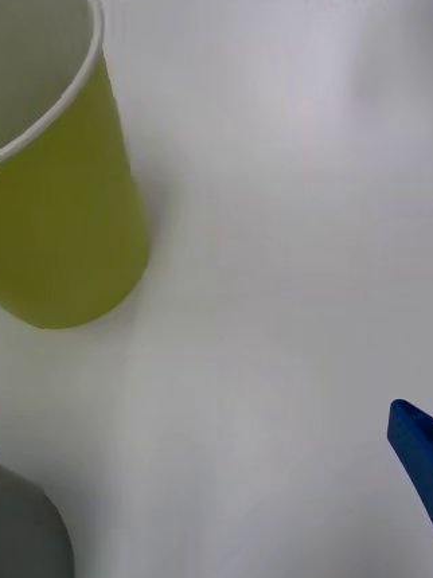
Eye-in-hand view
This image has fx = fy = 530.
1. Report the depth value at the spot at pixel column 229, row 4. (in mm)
It's about 644 mm away.
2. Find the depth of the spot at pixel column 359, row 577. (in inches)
Around 14 in.
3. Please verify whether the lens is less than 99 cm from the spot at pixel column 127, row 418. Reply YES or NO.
YES.
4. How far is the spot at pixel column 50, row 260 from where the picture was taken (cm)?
That's 36 cm.
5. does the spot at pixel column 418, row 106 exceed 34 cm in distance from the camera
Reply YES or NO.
YES.
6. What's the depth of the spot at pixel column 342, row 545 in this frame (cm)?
Close to 37 cm.
